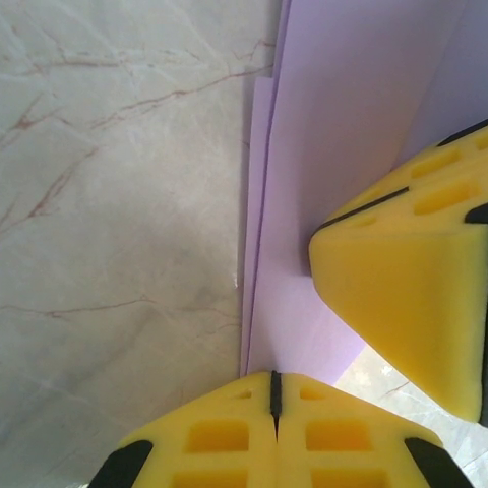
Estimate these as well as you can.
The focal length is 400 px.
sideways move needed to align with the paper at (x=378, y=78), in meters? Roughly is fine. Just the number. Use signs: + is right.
+0.02
